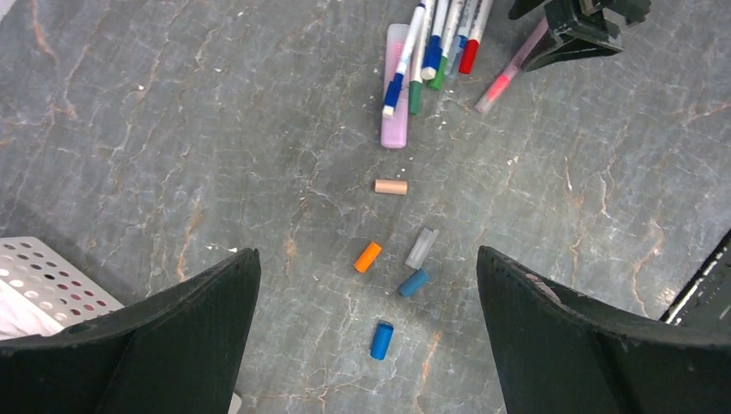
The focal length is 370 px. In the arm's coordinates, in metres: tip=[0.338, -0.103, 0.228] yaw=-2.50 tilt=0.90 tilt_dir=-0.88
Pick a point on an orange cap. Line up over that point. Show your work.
Orange cap: pixel (361, 265)
Going straight down, the gripper lands at: (381, 229)
Gap right in the picture ≈ -0.019 m
Gap up in the picture ≈ -0.033 m
Picture right, in the arm's axes = (cos(yaw), sin(yaw)) = (cos(-2.50), sin(-2.50)) = (-0.801, -0.598)
Picture up, in the arm's axes = (-sin(yaw), cos(yaw)) = (0.598, -0.801)
Move = gap right * picture right + gap up * picture up = -0.019 * (-0.801, -0.598) + (-0.033) * (0.598, -0.801) = (-0.005, 0.038) m
New position = tip + move = (0.338, -0.103) + (-0.005, 0.038) = (0.333, -0.065) m
Distance to move = sqrt((-0.005)^2 + 0.038^2) = 0.038 m
Lined up before moving (within 0.02 m)? 0.038 >= 0.02, so no
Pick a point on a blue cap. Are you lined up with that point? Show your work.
Blue cap: pixel (384, 329)
Going straight down, the gripper lands at: (381, 229)
Gap right in the picture ≈ 0.004 m
Gap up in the picture ≈ -0.095 m
Picture right, in the arm's axes = (cos(yaw), sin(yaw)) = (cos(-2.50), sin(-2.50)) = (-0.801, -0.598)
Picture up, in the arm's axes = (-sin(yaw), cos(yaw)) = (0.598, -0.801)
Move = gap right * picture right + gap up * picture up = 0.004 * (-0.801, -0.598) + (-0.095) * (0.598, -0.801) = (-0.060, 0.074) m
New position = tip + move = (0.338, -0.103) + (-0.060, 0.074) = (0.278, -0.029) m
Distance to move = sqrt((-0.060)^2 + 0.074^2) = 0.095 m
Lined up (within 0.02 m)? 0.095 >= 0.02, so no
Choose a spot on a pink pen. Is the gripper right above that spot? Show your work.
Pink pen: pixel (498, 86)
Going straight down, the gripper lands at: (381, 229)
Gap right in the picture ≈ 0.112 m
Gap up in the picture ≈ 0.135 m
Picture right, in the arm's axes = (cos(yaw), sin(yaw)) = (cos(-2.50), sin(-2.50)) = (-0.801, -0.598)
Picture up, in the arm's axes = (-sin(yaw), cos(yaw)) = (0.598, -0.801)
Move = gap right * picture right + gap up * picture up = 0.112 * (-0.801, -0.598) + 0.135 * (0.598, -0.801) = (-0.009, -0.175) m
New position = tip + move = (0.338, -0.103) + (-0.009, -0.175) = (0.329, -0.278) m
Distance to move = sqrt((-0.009)^2 + (-0.175)^2) = 0.175 m
Lined up (within 0.02 m)? 0.175 >= 0.02, so no
